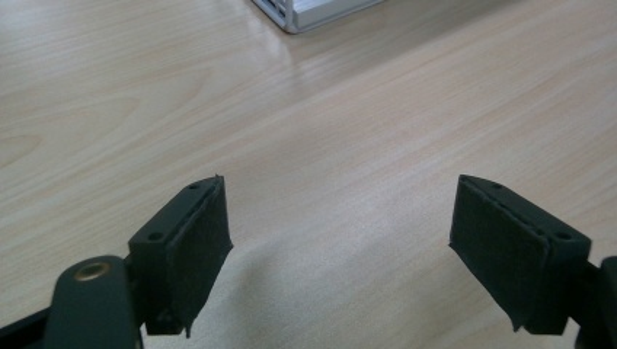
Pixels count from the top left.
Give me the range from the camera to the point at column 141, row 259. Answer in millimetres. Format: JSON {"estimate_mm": 64}
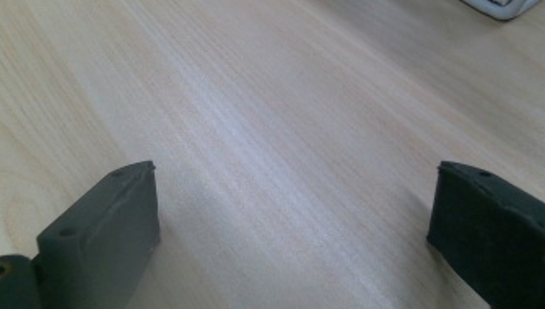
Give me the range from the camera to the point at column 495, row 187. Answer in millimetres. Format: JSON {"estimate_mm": 74}
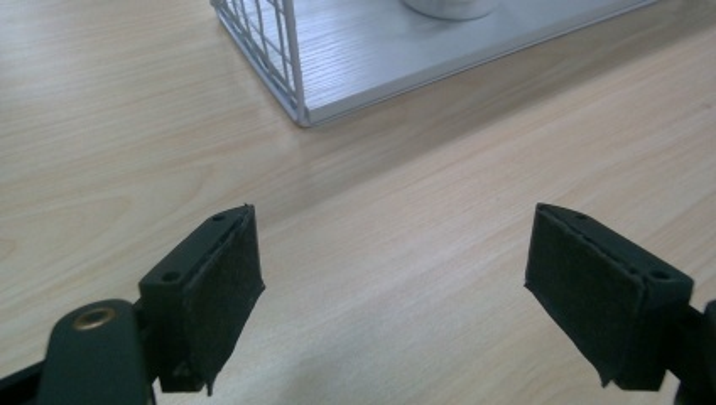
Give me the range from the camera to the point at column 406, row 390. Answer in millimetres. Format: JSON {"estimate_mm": 135}
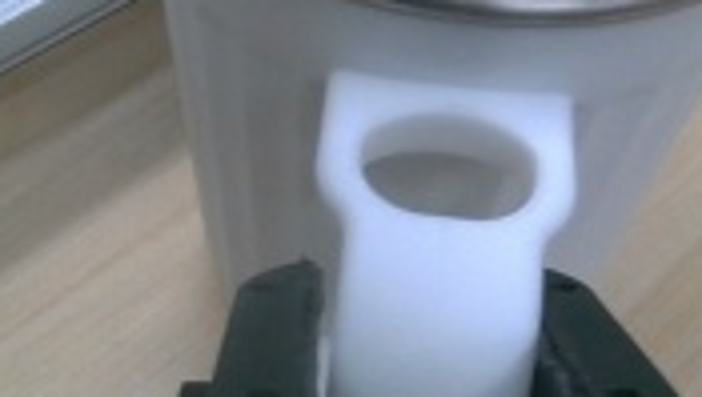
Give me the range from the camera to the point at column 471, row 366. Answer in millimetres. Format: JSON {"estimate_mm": 82}
